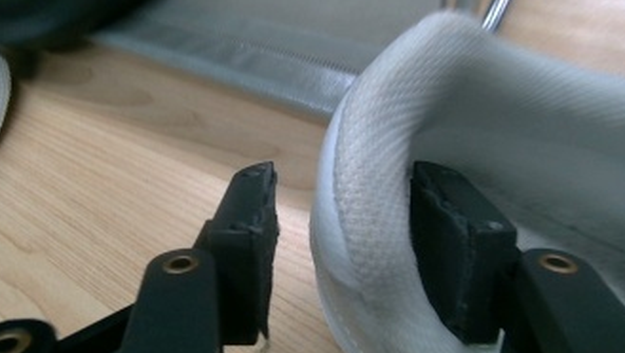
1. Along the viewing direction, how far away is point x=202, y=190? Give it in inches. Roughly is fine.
7 in
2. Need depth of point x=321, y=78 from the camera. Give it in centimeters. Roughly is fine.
20 cm
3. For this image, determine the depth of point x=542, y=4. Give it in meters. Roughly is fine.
0.20 m
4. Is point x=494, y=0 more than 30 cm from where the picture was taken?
No
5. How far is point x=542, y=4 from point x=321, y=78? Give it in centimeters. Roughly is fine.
11 cm
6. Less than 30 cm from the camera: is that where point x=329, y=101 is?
Yes
